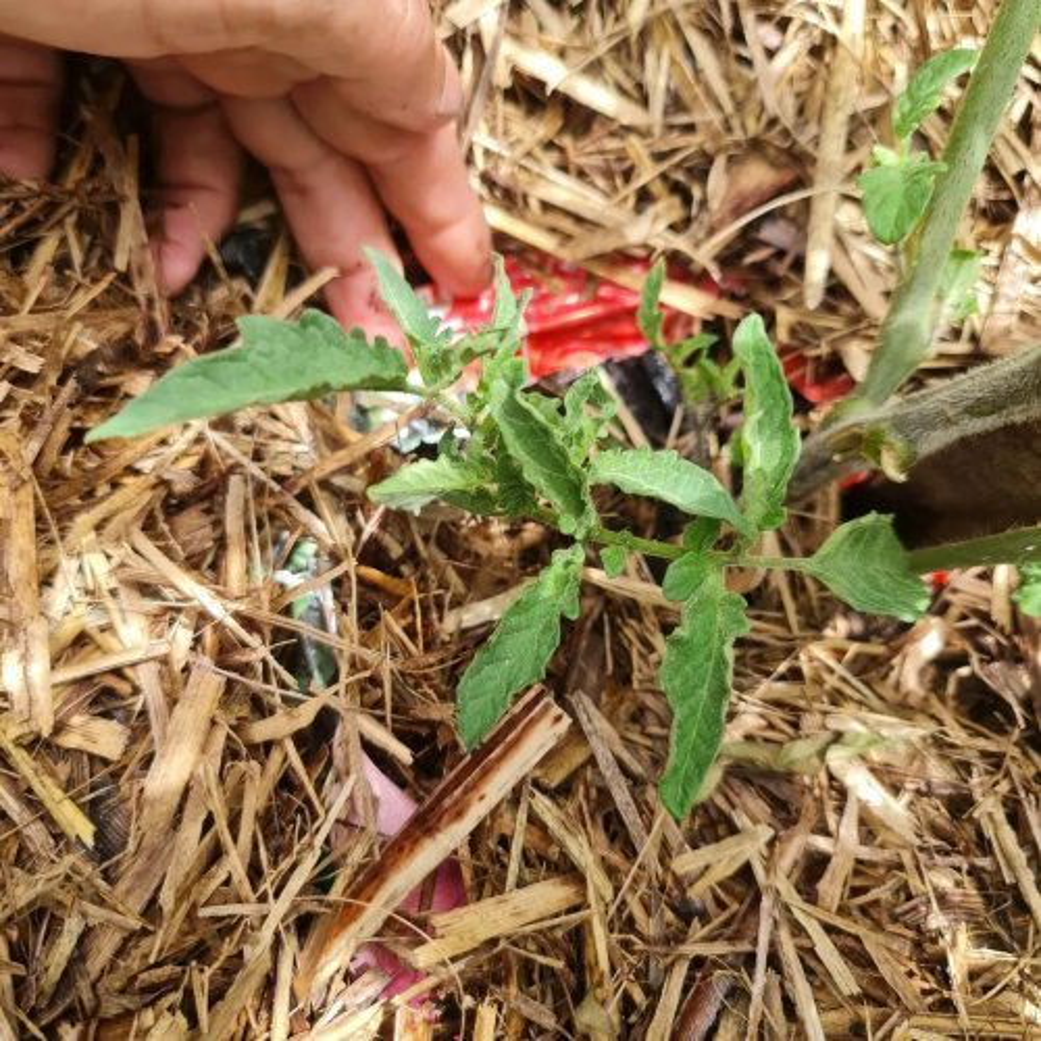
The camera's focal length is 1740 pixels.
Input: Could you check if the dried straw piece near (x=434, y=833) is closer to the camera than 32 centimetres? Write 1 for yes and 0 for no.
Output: 0
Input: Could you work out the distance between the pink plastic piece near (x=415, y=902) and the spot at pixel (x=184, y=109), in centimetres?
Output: 25.1 centimetres
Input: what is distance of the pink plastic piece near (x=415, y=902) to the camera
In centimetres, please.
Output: 46.6 centimetres
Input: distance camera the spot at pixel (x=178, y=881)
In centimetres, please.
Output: 44.8 centimetres
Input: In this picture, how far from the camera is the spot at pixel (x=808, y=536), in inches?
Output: 21.5 inches
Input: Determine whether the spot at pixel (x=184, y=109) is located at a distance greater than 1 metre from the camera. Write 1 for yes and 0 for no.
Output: 0
